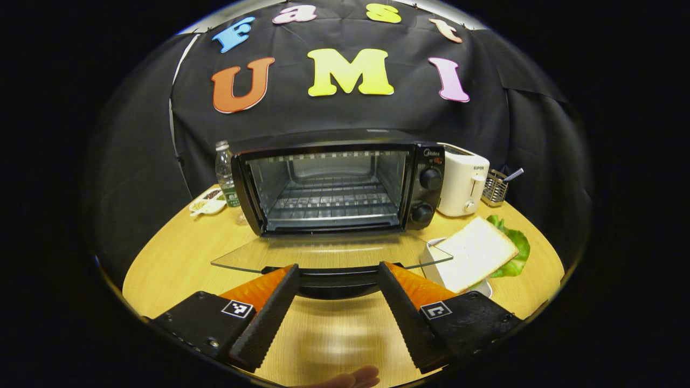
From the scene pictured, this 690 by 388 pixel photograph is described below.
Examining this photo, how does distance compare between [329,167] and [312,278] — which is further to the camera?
[329,167]

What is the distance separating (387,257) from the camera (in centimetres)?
27.0

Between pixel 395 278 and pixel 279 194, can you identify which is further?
pixel 279 194

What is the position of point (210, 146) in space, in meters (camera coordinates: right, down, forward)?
(-0.607, -0.266, 0.577)

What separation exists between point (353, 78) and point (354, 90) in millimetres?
60

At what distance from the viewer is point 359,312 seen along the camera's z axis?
18.1 centimetres

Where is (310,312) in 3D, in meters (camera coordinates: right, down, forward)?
(-0.045, 0.176, 0.182)

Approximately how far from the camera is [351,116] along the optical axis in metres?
0.599

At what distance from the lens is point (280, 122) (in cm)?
58.6

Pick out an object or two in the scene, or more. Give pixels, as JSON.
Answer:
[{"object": "sandwich", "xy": [475, 252]}, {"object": "oven", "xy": [345, 188]}]

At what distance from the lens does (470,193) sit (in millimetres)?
309

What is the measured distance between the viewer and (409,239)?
11.98 inches

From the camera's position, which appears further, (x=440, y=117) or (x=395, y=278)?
(x=440, y=117)

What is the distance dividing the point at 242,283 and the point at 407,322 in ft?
0.882

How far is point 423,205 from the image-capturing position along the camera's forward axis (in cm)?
26.8

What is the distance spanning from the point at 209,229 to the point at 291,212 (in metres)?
0.248

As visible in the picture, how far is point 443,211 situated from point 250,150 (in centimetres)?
41.5

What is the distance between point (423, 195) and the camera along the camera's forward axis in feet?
0.854
